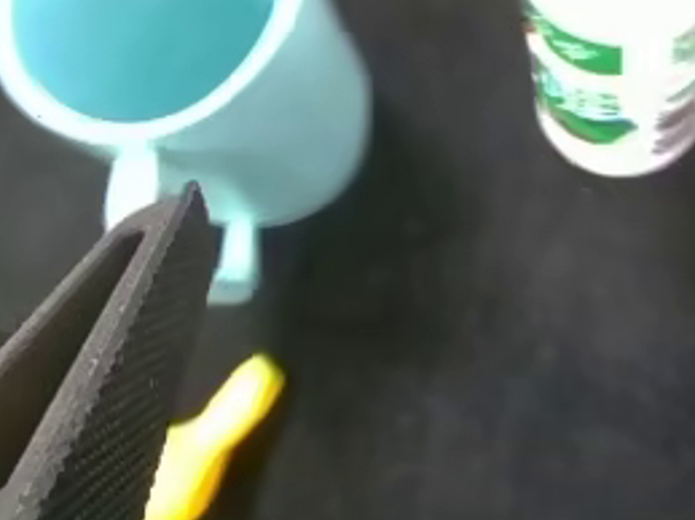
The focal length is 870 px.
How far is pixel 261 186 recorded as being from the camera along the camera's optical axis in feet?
0.81

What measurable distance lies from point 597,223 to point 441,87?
2.72 inches

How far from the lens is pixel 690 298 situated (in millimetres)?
246

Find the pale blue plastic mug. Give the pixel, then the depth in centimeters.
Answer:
(181, 44), 27.6 centimeters

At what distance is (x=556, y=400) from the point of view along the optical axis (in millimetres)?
250

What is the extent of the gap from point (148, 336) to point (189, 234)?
0.064ft

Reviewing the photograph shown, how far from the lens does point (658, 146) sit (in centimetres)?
24.3

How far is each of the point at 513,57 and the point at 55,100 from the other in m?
0.14

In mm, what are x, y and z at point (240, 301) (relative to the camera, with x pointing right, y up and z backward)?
(-33, -13, -286)

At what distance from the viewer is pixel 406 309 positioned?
270 mm

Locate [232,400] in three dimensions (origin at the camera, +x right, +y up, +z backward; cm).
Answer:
(-3.3, -4.1, -26.2)

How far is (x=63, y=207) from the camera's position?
312mm

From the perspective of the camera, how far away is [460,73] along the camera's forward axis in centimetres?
28.4

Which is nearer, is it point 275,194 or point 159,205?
point 159,205

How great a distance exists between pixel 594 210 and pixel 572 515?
9.1cm

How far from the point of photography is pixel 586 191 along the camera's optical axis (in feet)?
0.86

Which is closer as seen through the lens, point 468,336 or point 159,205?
point 159,205

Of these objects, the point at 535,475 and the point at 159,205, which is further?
the point at 535,475
